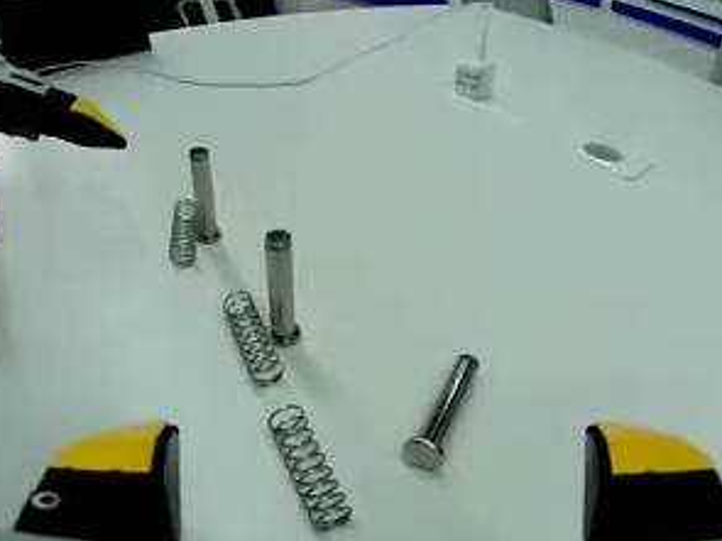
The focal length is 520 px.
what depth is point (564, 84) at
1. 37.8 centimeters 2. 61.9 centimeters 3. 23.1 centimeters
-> 2
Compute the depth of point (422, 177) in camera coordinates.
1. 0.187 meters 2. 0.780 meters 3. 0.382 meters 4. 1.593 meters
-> 3
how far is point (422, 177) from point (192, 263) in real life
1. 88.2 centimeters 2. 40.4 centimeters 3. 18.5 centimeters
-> 3
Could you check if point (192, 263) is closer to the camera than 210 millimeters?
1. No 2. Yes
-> 1
